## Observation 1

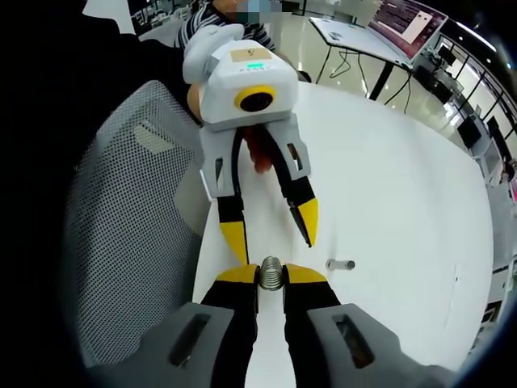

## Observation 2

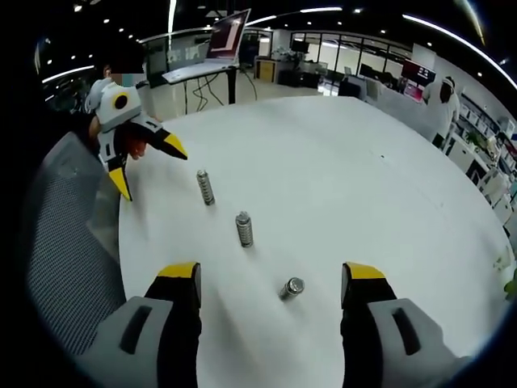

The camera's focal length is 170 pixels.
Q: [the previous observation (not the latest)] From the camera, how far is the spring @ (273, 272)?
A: 4.2 inches
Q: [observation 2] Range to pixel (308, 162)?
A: 13.0 inches
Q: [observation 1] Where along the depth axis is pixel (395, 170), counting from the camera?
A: 10.8 inches
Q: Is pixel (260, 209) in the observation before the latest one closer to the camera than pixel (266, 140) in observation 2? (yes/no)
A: Yes
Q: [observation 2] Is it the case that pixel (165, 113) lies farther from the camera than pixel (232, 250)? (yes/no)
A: Yes
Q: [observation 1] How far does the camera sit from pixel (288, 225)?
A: 9.2 inches
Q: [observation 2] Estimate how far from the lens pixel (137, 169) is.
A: 12.1 inches
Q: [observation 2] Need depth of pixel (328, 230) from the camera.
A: 8.6 inches
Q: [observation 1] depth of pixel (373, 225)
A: 9.1 inches
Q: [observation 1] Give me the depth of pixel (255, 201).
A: 9.8 inches
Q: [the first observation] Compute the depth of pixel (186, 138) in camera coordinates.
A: 8.6 inches
